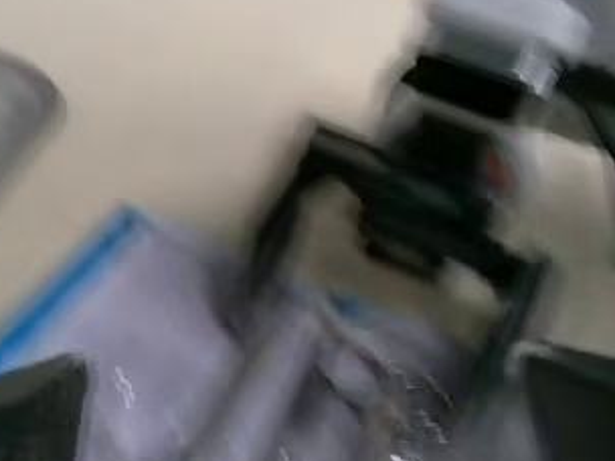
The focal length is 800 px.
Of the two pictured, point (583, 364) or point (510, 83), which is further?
point (510, 83)

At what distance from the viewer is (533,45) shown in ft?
0.82

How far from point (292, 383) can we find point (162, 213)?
9.7 cm

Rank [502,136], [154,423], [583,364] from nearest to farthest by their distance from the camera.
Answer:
[583,364] → [154,423] → [502,136]

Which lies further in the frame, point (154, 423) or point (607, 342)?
point (607, 342)

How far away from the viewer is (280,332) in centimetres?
26.8

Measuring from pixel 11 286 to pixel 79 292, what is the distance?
23mm

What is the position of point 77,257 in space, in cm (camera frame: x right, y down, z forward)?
(-8.0, 0.9, 27.1)

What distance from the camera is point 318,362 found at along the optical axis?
0.26 m

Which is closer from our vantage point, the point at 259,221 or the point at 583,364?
the point at 583,364

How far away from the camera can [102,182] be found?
0.32 metres

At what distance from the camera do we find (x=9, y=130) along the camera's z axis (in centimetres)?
32.8

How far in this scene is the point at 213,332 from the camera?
0.852 ft

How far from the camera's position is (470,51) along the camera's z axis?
0.835 ft

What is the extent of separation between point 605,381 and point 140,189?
257mm

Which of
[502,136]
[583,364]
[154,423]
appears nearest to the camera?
[583,364]

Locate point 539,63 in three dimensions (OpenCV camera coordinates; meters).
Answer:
(0.070, -0.051, 0.255)

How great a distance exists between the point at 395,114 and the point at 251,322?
93mm

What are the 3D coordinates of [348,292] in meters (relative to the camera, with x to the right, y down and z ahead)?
(0.015, 0.023, 0.302)

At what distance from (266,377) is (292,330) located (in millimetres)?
27

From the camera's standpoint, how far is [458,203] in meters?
0.30

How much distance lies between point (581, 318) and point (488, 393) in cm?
8.6

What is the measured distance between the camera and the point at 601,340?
1.060ft
